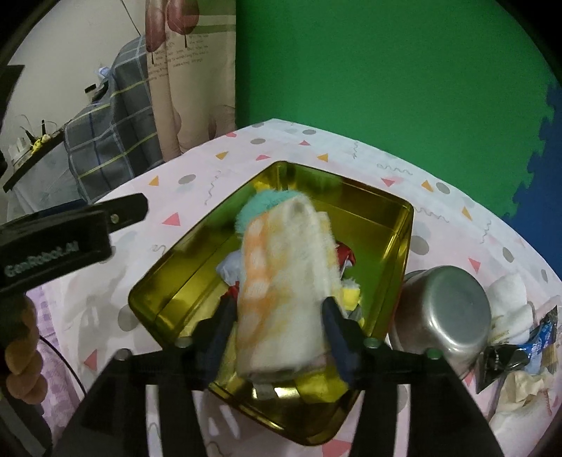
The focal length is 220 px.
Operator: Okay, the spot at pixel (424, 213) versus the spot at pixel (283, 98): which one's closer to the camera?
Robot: spot at pixel (424, 213)
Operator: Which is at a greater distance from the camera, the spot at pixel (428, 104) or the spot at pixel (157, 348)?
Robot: spot at pixel (428, 104)
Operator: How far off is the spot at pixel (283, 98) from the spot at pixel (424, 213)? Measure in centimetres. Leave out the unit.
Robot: 45.9
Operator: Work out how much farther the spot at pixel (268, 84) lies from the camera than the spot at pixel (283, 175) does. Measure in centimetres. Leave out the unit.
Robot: 21.8
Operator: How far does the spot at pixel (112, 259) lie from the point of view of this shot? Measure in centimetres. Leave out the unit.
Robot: 22.2
